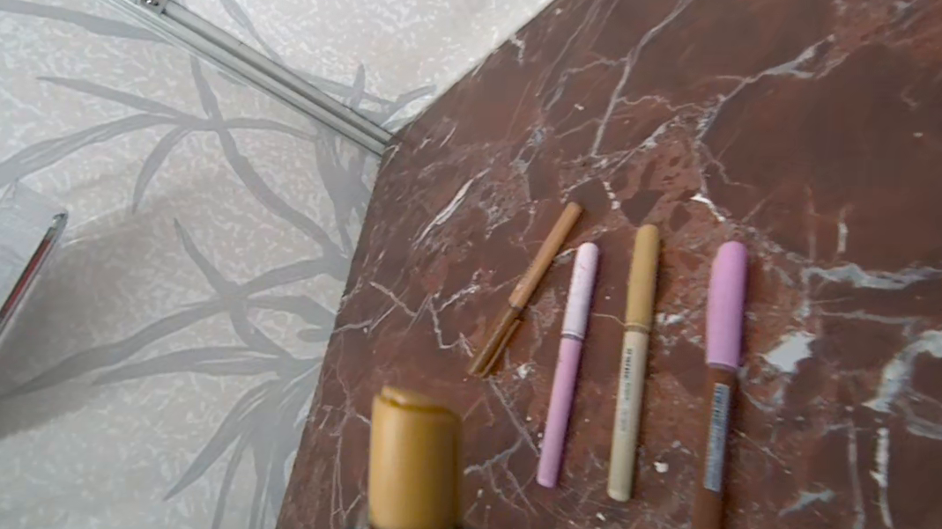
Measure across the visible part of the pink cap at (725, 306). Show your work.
Real size ≈ 5.8 cm
Edge pixels: (721, 366), (730, 242)
Apparent size = √((730 − 721)² + (366 − 242)²) = 124 px
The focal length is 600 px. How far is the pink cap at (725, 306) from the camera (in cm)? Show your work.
Distance = focal length × real size / apparent size = 600 × 5.8 / 124 = 28.1 cm
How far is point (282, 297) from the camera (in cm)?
79.1
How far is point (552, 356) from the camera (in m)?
0.385
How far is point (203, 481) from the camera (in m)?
0.686
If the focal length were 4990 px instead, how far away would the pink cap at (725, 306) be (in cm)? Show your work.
Distance = focal length × real size / apparent size = 4990 × 5.8 / 124 = 233.4 cm
